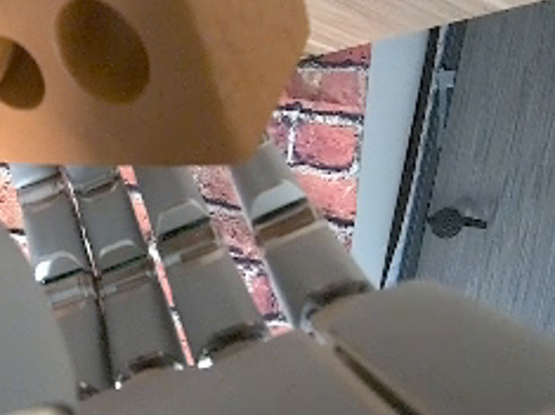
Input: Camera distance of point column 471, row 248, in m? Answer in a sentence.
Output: In this image, the depth of point column 471, row 248 is roughly 1.889 m.
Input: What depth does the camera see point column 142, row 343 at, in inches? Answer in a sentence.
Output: Along the camera's viewing axis, point column 142, row 343 is 4.3 in out.
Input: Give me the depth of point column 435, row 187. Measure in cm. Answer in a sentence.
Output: The camera is separated from point column 435, row 187 by 200.3 cm.
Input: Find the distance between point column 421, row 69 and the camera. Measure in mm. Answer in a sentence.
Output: Along the camera's viewing axis, point column 421, row 69 is 2163 mm out.
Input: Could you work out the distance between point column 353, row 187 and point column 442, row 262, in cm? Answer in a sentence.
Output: A straight line from point column 353, row 187 to point column 442, row 262 would be 115.0 cm long.
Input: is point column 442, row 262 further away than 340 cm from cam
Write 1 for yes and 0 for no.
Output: 0
